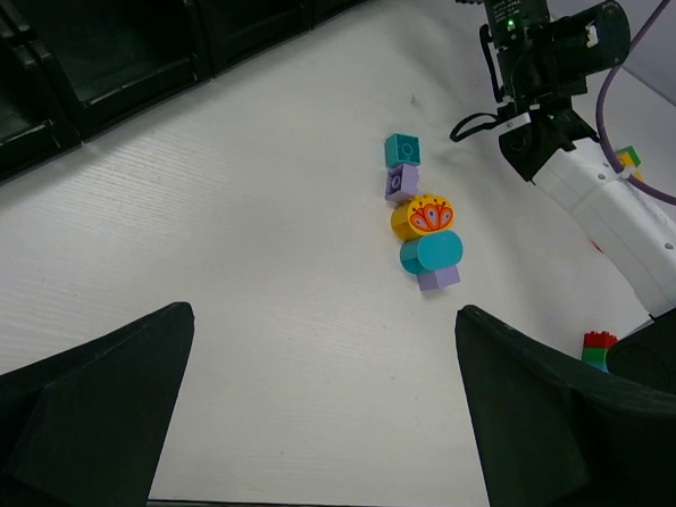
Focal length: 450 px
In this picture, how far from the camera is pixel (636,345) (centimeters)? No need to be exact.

About 40 centimeters

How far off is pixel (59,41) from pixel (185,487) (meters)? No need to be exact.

About 0.37 meters

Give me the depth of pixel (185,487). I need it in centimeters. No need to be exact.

About 35 centimeters

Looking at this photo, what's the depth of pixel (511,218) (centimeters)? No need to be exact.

About 57 centimeters

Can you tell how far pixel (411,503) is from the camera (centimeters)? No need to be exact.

About 44 centimeters

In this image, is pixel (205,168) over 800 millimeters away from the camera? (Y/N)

N

